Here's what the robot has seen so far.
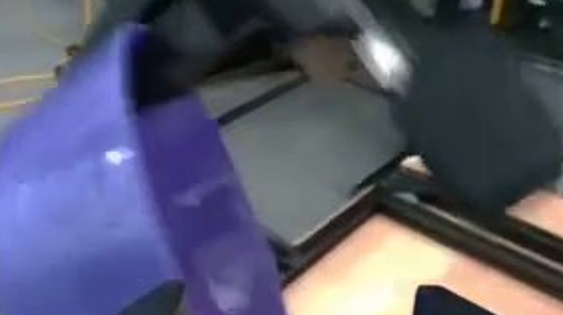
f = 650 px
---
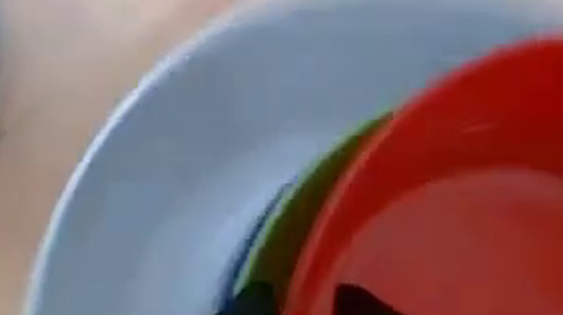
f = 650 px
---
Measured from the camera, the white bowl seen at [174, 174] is 0.167 m away.
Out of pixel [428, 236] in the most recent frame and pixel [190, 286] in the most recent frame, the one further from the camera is pixel [190, 286] in the most recent frame.
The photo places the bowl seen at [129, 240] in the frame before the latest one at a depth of 0.128 m.
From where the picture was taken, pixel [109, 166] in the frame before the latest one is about 0.131 m away.
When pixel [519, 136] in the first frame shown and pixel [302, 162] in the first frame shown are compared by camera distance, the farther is pixel [302, 162] in the first frame shown.
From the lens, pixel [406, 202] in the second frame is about 0.129 m away.
